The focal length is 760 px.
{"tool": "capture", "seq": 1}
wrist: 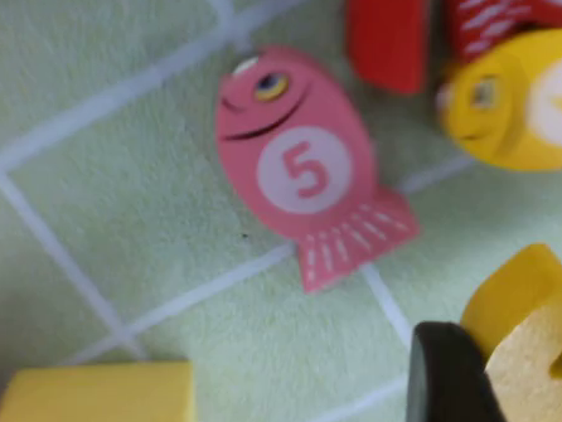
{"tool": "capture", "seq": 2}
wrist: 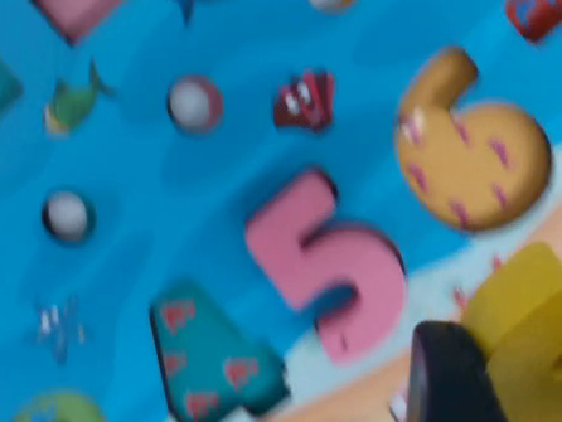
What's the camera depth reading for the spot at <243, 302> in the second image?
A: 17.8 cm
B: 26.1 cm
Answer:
A
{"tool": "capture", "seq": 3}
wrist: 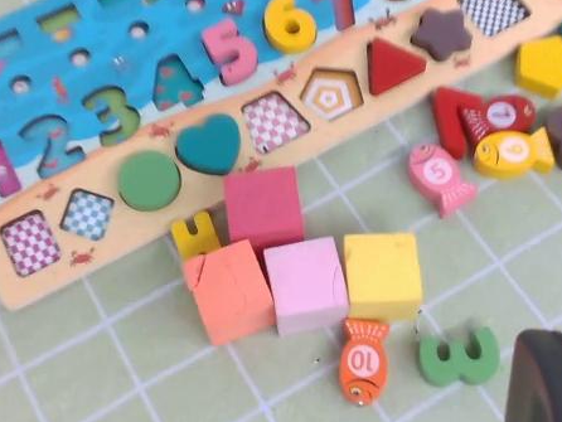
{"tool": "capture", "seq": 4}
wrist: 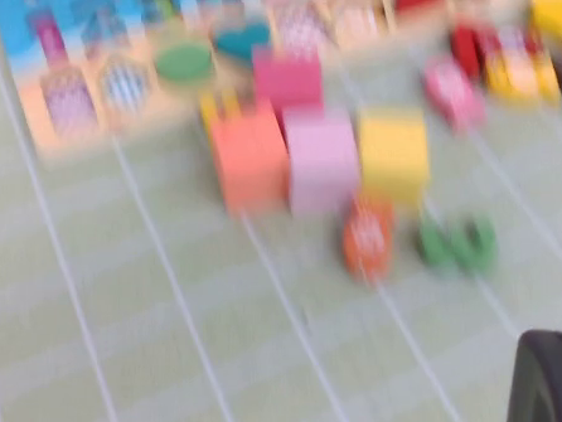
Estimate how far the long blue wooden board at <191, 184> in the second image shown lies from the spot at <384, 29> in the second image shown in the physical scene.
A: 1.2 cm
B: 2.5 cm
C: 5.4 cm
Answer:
C
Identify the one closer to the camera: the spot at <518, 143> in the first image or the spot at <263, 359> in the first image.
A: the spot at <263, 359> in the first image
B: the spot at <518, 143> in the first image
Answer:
B
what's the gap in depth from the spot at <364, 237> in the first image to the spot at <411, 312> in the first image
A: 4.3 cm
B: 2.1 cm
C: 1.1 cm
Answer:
B
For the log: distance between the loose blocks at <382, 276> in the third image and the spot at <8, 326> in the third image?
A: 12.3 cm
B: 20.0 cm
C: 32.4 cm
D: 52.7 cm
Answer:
B
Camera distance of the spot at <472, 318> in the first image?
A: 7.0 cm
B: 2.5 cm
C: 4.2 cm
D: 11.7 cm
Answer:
D
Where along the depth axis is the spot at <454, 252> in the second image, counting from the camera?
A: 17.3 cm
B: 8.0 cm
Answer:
A
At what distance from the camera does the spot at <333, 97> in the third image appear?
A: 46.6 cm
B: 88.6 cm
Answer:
A
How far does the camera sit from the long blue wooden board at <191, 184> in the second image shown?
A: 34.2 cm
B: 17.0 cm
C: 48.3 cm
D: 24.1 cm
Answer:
B
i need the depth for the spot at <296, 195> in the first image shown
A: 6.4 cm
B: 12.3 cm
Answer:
B
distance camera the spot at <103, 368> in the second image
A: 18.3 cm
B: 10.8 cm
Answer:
A
